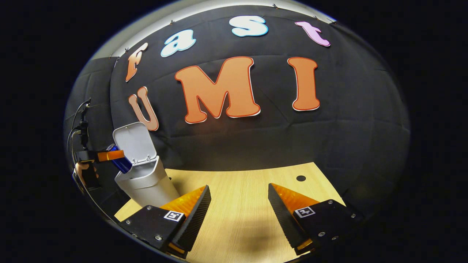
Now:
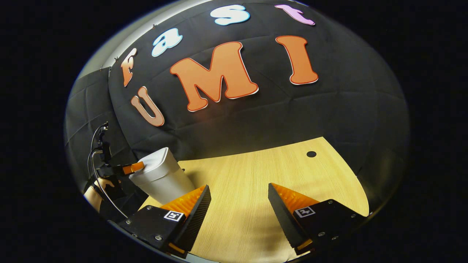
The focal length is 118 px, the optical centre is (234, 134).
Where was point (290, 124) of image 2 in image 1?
[284, 147]
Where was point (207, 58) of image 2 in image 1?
[215, 70]
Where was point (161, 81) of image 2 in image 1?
[163, 84]
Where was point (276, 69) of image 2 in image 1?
[282, 92]
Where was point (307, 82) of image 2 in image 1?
[308, 109]
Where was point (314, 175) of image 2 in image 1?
hidden
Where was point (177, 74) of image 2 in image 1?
[181, 81]
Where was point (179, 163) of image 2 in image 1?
[166, 170]
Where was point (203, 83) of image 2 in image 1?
[205, 95]
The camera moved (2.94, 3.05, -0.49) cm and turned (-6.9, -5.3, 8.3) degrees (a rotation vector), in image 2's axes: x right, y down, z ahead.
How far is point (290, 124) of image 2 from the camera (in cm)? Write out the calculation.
Same point in image 1: (284, 147)
Lens distortion: too large to triangulate
Estimated depth ≈ 55.5 cm
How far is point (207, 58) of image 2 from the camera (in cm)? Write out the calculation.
Same point in image 1: (215, 70)
Lens distortion: too large to triangulate
Estimated depth ≈ 40.9 cm
